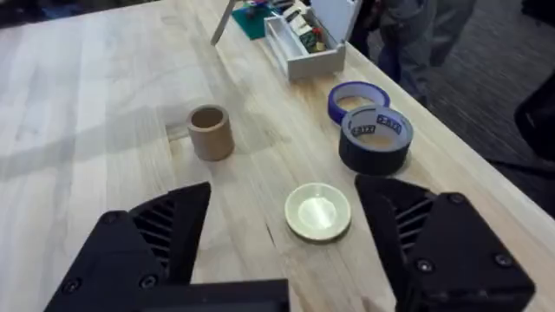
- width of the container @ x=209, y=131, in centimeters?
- 5.5 centimeters
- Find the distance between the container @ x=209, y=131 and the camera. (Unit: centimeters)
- 41.8 centimeters
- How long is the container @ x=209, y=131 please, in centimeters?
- 7.9 centimeters
